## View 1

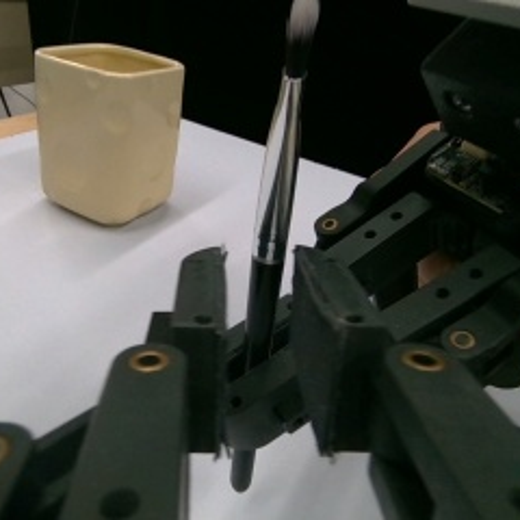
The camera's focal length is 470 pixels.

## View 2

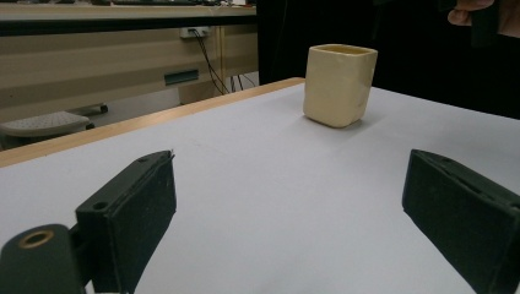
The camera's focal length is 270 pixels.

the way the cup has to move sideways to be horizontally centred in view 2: left.
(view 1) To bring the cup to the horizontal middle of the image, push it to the right.
